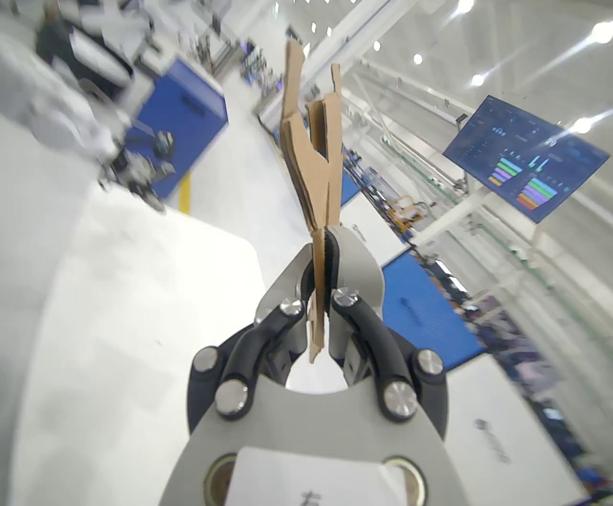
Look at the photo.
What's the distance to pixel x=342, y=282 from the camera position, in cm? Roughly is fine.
10 cm
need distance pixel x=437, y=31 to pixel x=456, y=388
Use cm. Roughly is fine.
568 cm
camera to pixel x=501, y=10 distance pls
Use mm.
3030 mm
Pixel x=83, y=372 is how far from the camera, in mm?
360 mm
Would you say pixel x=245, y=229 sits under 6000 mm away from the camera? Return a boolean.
True
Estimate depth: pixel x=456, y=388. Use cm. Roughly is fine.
220 cm
